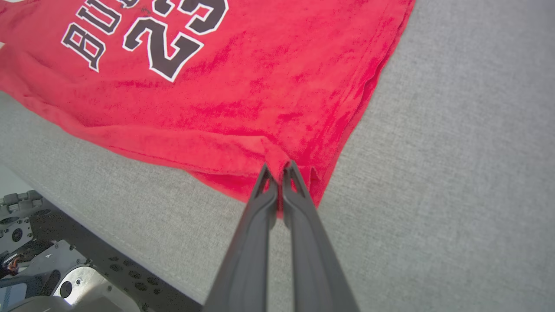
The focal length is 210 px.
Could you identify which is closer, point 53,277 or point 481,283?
point 481,283

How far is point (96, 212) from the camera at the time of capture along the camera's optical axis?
0.17m

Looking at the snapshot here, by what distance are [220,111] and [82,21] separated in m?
0.19

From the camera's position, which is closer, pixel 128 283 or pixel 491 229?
pixel 491 229

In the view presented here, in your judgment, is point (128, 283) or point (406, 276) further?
point (128, 283)

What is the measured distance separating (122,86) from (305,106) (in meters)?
0.16

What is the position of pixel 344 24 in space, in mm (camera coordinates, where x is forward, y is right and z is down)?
(181, 60, -111)

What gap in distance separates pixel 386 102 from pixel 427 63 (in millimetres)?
54

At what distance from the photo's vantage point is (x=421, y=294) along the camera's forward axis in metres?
0.14

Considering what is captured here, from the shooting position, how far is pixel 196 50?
18.3 centimetres

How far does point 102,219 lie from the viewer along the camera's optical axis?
172 millimetres

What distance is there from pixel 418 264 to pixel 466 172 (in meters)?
0.07

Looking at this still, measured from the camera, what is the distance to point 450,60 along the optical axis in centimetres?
17.2

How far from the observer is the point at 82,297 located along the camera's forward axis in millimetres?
318

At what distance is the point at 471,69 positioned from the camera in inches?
6.66

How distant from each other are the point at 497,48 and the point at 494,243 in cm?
16.5

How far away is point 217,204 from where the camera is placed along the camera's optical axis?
0.522ft

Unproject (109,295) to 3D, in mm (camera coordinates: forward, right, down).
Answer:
(318, -264, 227)

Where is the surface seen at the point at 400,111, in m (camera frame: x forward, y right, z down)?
(0.161, 0.096, -0.032)

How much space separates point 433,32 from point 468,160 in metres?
0.12

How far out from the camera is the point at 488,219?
0.14m
